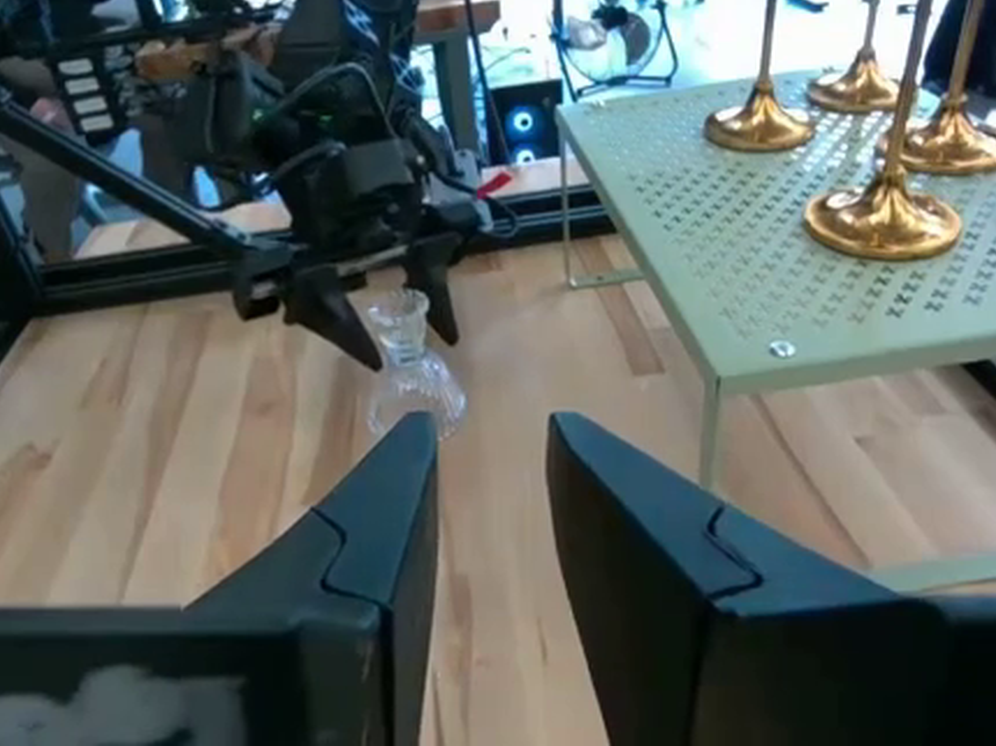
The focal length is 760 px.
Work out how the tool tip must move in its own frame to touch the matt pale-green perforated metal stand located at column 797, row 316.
The TCP reaches the matt pale-green perforated metal stand located at column 797, row 316 after a tool-frame translation of 5.5 inches right, 2.0 inches down and 7.9 inches forward.
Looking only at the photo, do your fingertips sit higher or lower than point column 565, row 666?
The fingertips are higher in the photo.
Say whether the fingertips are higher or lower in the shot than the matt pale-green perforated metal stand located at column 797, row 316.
In the shot, the fingertips appear lower than the matt pale-green perforated metal stand located at column 797, row 316.
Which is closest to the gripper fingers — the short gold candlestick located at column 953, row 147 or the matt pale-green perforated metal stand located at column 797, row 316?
The matt pale-green perforated metal stand is the closer one.
